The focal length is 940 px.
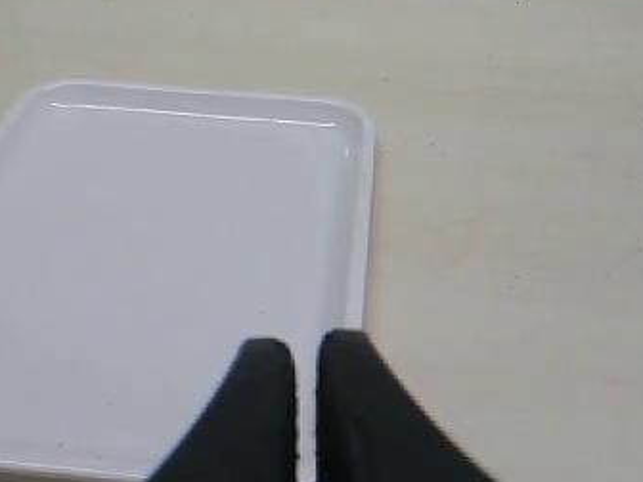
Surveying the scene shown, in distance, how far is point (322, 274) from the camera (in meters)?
0.424

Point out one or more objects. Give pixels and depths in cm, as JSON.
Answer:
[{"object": "tray", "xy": [119, 261], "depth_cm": 42.4}]

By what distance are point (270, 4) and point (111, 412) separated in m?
0.382

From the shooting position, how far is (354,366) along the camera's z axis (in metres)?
0.105

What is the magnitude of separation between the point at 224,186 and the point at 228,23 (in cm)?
19.6

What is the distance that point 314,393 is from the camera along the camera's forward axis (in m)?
0.120

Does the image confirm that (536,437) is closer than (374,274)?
Yes

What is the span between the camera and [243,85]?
1.841 ft

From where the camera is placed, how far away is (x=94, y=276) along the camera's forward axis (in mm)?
415

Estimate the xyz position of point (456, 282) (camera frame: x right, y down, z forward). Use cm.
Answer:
(6.0, 1.8, 42.6)

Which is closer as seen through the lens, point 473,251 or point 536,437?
point 536,437

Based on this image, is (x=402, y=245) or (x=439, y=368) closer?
(x=439, y=368)

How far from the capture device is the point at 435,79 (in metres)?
0.575

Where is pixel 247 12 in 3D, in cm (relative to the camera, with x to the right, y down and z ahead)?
(-5.1, -15.8, 64.3)

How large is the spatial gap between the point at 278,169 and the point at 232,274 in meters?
0.087

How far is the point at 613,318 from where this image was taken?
0.412 m

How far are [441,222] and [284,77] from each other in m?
0.164

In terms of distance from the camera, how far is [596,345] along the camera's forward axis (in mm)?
399
